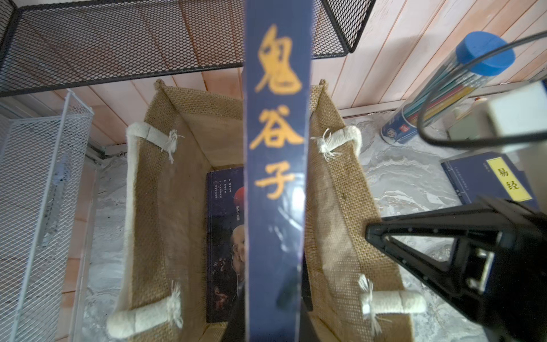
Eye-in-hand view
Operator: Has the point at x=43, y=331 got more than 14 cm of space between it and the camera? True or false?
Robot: True.
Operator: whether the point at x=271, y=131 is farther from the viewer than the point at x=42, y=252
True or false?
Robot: False.
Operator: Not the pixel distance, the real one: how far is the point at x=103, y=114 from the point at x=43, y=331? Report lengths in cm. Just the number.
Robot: 32.7
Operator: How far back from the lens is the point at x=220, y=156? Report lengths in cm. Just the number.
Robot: 31.3
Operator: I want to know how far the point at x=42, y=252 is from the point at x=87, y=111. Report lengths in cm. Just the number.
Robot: 18.6
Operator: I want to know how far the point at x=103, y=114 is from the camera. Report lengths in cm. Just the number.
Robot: 37.0
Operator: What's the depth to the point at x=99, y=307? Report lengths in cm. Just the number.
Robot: 32.2
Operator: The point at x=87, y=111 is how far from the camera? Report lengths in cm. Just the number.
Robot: 28.7
